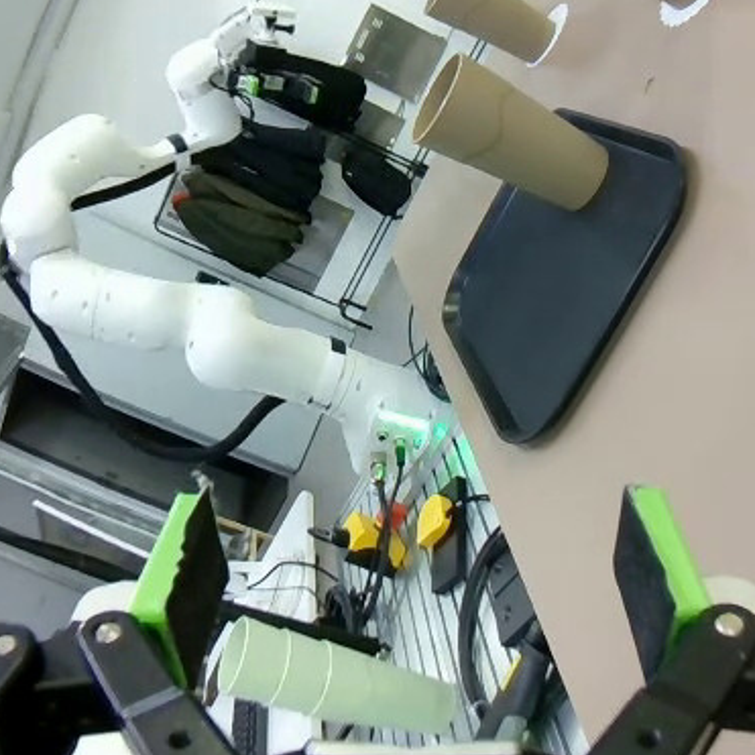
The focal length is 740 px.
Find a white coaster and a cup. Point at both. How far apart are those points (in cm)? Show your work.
White coaster: pixel (674, 17), depth ≈ 60.6 cm
Cup: pixel (481, 123), depth ≈ 57.1 cm
Difference across the image ≈ 22.1 cm
Depth difference = 60.6 − 57.1 = 3.5 cm
Distance = √(difference across the image² + depth difference²) = √(22.1² + 3.5²) = 22.4 cm
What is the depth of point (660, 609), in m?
0.107
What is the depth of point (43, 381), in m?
4.966
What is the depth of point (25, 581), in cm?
294.3
